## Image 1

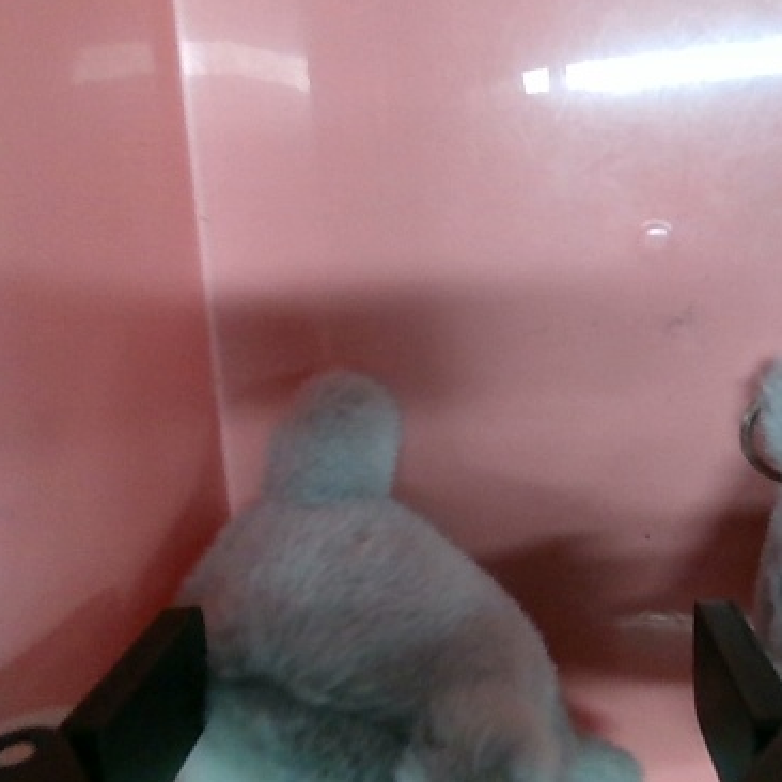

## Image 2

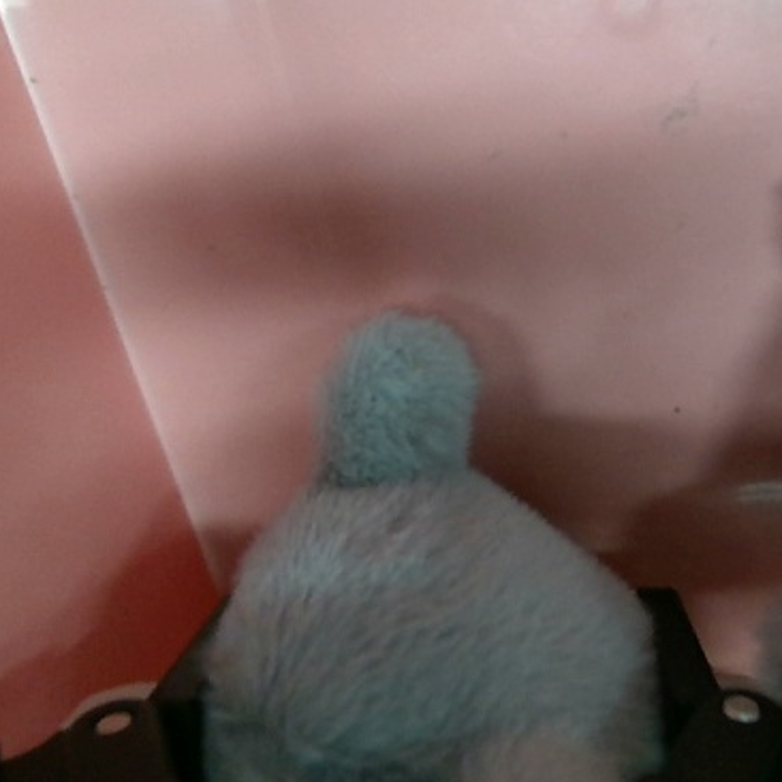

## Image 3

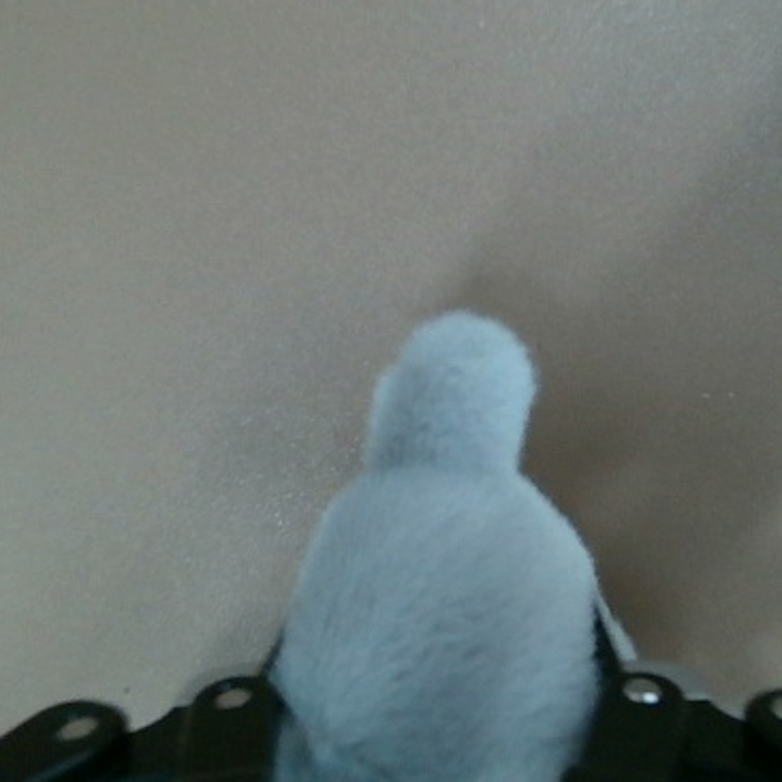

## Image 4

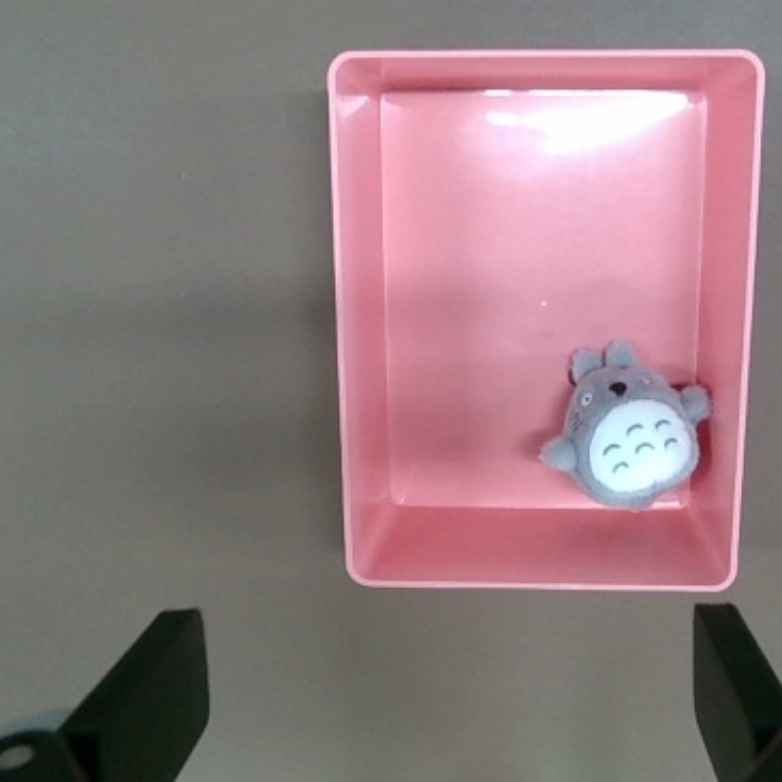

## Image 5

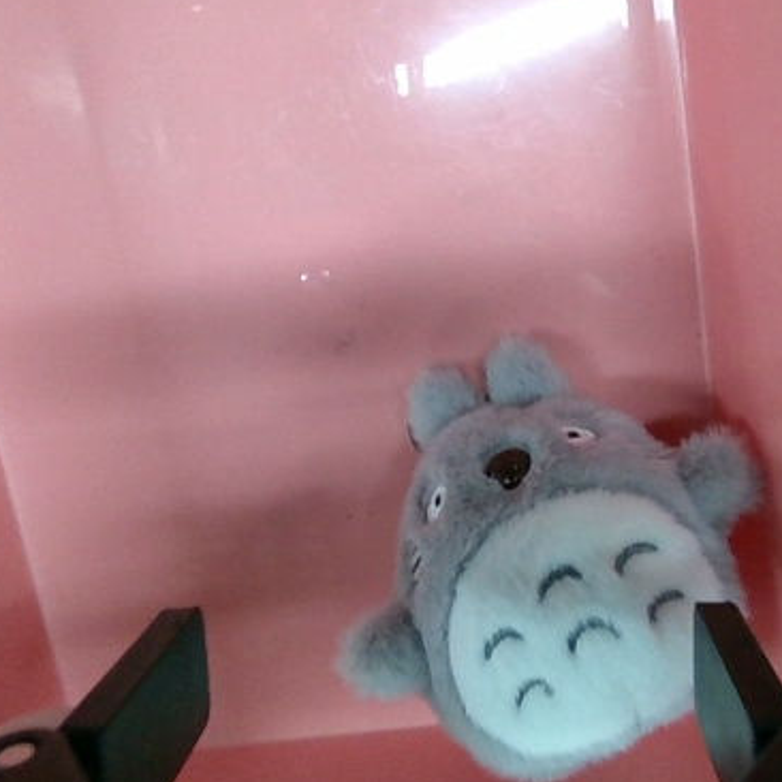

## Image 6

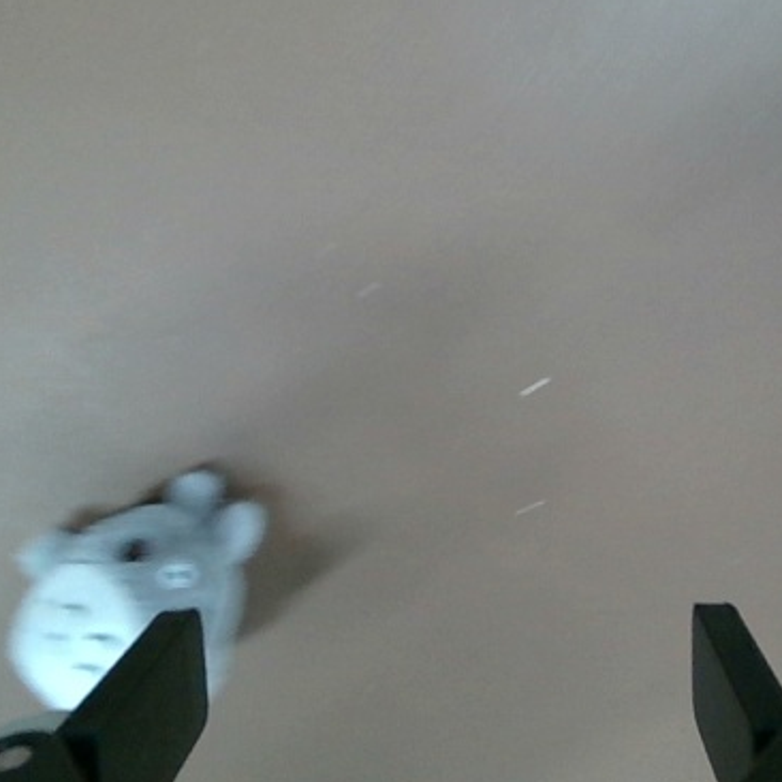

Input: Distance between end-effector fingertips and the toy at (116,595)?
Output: About 9.4 inches.
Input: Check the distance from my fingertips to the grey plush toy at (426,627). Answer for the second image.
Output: About 2.3 inches.
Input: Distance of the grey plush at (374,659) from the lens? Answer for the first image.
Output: About 5.6 inches.
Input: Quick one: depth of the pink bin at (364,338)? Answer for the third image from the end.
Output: About 21.0 inches.
